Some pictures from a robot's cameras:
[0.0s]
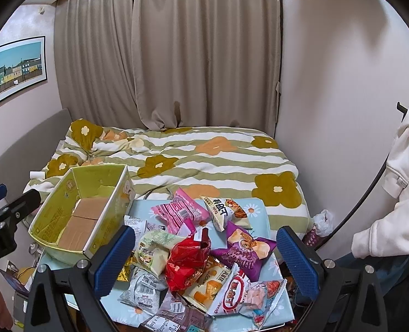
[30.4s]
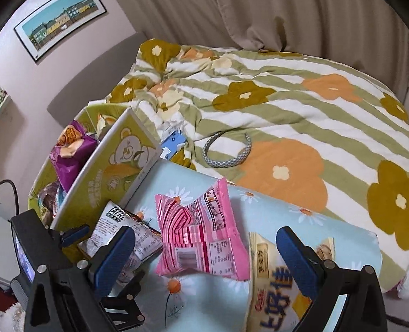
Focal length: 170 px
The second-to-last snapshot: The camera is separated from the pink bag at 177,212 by 390 mm.
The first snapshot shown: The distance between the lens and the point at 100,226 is 300 mm.
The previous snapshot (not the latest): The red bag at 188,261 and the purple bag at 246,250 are 114 mm apart.
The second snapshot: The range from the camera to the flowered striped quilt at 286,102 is 493 mm.
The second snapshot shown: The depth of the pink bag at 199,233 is 147 mm.
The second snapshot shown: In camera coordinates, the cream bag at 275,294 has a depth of 89 mm.
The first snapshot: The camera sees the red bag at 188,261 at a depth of 238 mm.
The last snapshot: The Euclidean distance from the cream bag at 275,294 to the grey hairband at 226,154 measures 414 mm.
